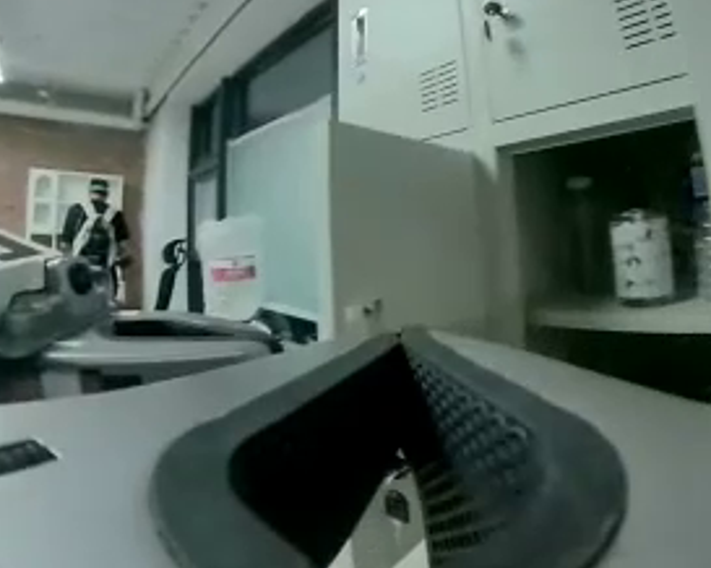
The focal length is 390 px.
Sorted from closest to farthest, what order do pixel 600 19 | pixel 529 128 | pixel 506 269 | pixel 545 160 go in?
pixel 600 19
pixel 529 128
pixel 506 269
pixel 545 160

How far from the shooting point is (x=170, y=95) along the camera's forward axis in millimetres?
3348

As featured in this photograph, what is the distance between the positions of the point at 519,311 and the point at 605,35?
327 mm

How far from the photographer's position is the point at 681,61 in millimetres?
247

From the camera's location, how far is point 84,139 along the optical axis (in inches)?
146.25

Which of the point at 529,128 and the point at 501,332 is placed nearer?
the point at 529,128

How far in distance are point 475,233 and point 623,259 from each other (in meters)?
0.18

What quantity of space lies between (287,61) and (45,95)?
3.03 metres

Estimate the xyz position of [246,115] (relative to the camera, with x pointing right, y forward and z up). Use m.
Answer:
(-0.916, 2.933, 1.291)

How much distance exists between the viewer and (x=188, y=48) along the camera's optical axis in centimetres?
263.0

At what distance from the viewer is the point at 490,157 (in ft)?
1.43

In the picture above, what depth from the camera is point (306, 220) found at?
2.18 meters

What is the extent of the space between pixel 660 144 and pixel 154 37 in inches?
138.07

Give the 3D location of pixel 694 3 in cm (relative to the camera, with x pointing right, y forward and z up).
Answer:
(31.5, 21.7, 23.0)

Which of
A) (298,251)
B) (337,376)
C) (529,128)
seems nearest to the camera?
(337,376)

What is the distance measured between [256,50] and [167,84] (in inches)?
49.21

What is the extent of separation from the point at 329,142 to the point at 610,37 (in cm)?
30.7

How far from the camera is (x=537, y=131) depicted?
0.38m

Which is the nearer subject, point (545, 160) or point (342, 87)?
point (545, 160)

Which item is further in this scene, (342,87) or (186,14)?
(186,14)

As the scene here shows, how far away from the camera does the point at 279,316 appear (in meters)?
2.58

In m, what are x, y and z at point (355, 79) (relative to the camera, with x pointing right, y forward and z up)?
(-0.006, 0.613, 0.346)

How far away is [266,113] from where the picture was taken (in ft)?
8.56
